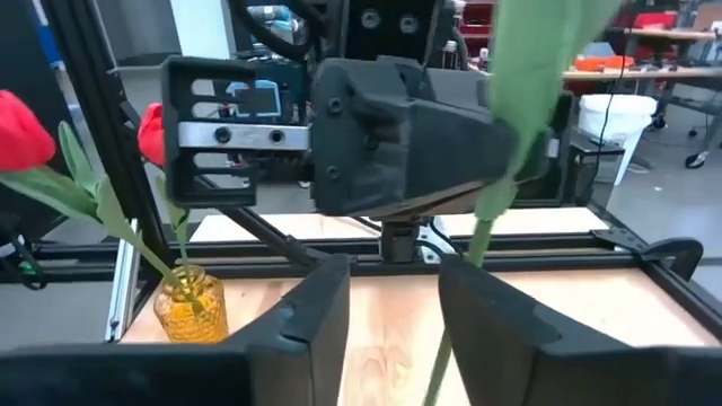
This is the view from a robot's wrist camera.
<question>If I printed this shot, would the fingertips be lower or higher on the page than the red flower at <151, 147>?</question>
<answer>lower</answer>
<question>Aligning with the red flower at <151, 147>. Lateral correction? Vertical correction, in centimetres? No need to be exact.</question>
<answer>left: 14 centimetres and up: 1 centimetre</answer>
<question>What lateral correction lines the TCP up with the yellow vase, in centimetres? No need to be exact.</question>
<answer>left: 20 centimetres</answer>
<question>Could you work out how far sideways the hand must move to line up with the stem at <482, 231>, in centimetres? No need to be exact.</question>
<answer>right: 2 centimetres</answer>
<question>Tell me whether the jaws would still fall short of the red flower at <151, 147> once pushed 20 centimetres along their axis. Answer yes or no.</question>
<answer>no</answer>
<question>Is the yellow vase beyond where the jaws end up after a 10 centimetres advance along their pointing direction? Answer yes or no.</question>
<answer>yes</answer>
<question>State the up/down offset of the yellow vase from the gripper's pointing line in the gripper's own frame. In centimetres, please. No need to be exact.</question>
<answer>down: 18 centimetres</answer>
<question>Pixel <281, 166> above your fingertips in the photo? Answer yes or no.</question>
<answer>yes</answer>
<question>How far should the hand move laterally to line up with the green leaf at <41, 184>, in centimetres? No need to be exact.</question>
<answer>left: 22 centimetres</answer>
